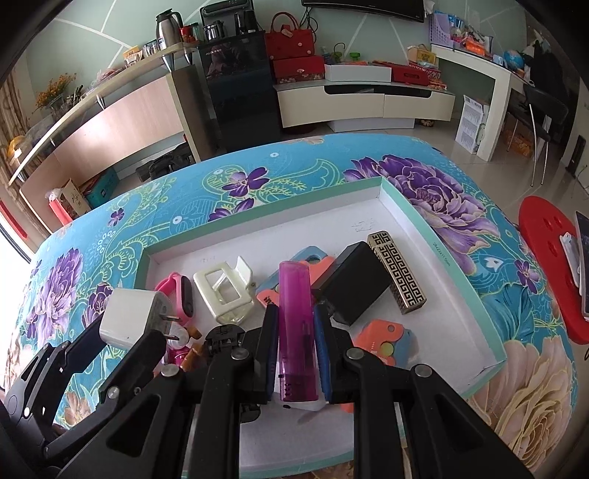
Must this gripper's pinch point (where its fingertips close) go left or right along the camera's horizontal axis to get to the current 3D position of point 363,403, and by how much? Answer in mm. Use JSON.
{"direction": "right", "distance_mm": 20}

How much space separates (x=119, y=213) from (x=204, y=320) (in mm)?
294

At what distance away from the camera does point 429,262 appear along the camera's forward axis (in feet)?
0.634

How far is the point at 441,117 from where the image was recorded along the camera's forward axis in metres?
1.194

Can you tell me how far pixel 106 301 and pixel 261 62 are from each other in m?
1.148

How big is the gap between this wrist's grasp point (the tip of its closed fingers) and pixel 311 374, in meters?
0.038

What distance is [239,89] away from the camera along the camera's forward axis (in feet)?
2.928

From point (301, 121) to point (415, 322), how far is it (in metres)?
1.268

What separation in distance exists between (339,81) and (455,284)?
4.359 feet

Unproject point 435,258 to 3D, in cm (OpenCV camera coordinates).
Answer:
(13.4, 0.4, 18.3)

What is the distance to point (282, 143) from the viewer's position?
0.356 meters

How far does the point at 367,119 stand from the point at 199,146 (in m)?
1.036

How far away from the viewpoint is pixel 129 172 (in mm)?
1352

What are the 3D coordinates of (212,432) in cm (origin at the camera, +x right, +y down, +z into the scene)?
(-2.1, 4.6, 4.2)

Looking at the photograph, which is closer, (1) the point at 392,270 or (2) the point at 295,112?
(1) the point at 392,270

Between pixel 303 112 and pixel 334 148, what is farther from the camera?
pixel 303 112

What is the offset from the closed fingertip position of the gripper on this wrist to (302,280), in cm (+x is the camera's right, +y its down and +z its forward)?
(0.4, -2.0, 0.3)

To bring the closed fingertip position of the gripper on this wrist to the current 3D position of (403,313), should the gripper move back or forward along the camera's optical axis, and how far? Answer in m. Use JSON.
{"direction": "forward", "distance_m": 0.036}

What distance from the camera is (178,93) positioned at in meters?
0.644

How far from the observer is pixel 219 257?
0.762ft

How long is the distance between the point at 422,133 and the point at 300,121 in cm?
92.0

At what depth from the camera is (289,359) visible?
0.340ft

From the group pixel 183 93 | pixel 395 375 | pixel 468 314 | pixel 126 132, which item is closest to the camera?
pixel 395 375

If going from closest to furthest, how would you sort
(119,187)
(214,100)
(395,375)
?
(395,375) → (214,100) → (119,187)

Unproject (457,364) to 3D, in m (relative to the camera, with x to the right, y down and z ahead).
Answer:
(0.135, 0.091, 0.133)

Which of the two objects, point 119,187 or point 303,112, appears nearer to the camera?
point 303,112

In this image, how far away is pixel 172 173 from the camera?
0.360 metres
